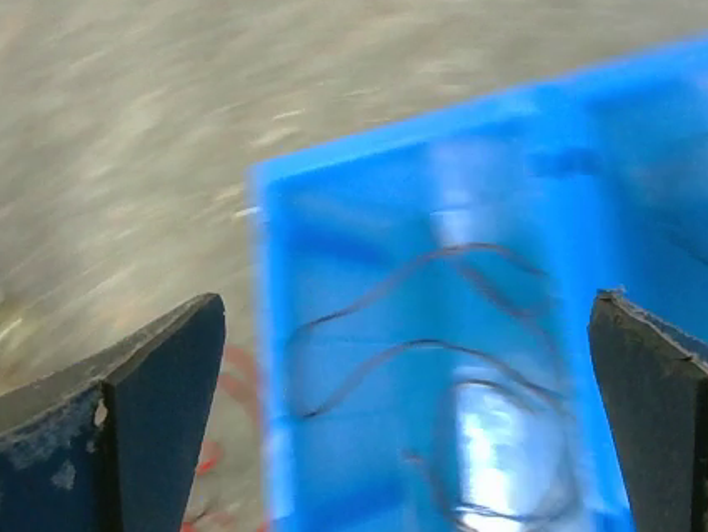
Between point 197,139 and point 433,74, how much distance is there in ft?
0.65

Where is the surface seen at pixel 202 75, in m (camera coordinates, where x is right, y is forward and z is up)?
(-0.117, 0.510, 0.148)

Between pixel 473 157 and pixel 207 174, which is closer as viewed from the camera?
pixel 473 157

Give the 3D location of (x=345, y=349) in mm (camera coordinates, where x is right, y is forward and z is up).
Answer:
(-4, 346, -43)

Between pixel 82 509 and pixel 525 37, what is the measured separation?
359 millimetres

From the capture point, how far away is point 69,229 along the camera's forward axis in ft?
1.87

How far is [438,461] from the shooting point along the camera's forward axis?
0.37 meters

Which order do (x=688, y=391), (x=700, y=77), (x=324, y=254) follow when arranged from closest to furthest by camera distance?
(x=688, y=391)
(x=700, y=77)
(x=324, y=254)

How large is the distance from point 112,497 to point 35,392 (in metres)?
0.02

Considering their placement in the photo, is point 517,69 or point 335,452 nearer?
point 335,452

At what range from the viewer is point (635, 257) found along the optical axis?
325 millimetres

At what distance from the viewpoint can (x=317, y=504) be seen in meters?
0.31

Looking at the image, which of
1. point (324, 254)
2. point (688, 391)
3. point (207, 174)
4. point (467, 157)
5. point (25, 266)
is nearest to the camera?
point (688, 391)

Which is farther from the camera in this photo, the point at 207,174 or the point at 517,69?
the point at 207,174

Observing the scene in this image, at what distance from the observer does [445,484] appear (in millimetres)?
367

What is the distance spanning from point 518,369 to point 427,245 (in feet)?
0.29

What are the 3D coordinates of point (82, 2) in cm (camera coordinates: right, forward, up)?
(-24.7, 60.1, 24.0)

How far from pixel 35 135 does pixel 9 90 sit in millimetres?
72

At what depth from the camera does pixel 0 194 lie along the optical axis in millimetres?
626

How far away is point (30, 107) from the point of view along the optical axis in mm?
620

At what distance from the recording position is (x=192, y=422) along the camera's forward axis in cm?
13.4

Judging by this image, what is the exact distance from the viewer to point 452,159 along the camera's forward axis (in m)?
0.30

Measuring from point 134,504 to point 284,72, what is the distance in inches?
15.87
